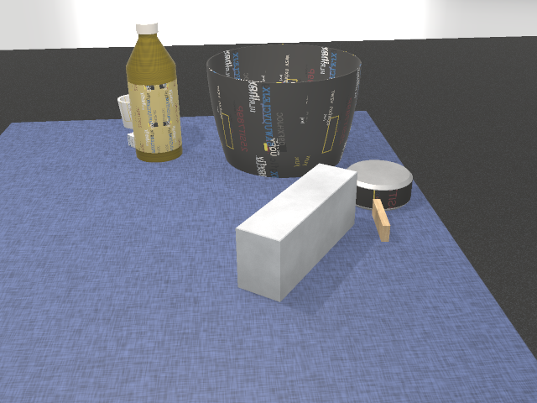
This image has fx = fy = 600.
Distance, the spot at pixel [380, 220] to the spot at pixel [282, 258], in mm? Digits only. 167
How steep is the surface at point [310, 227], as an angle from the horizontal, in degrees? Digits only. 90
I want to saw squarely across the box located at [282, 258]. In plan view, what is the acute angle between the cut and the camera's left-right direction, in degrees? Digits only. 31
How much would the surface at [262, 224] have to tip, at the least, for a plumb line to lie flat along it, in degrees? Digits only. 90
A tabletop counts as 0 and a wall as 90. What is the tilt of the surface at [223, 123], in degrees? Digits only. 81
